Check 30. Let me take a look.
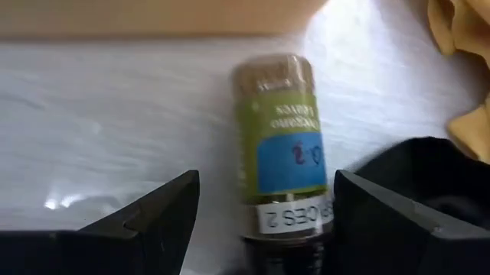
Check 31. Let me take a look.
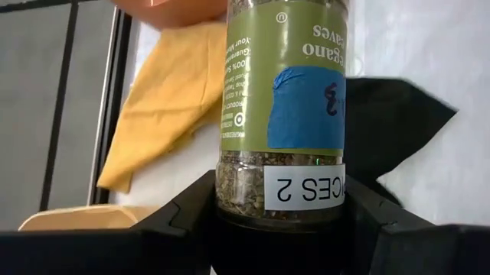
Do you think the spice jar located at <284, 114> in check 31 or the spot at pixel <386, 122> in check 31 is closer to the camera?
The spice jar located at <284, 114> in check 31
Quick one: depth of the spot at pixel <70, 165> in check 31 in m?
Approx. 1.546 m
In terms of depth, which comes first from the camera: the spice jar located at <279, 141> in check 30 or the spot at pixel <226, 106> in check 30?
The spice jar located at <279, 141> in check 30
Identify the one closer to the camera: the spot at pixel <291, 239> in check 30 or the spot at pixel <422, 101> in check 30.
The spot at pixel <291, 239> in check 30
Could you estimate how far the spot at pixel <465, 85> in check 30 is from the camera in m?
Approx. 0.185 m
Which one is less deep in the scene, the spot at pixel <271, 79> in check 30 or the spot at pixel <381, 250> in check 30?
The spot at pixel <381, 250> in check 30
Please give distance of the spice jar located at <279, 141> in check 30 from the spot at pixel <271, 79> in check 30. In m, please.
Approx. 0.031 m
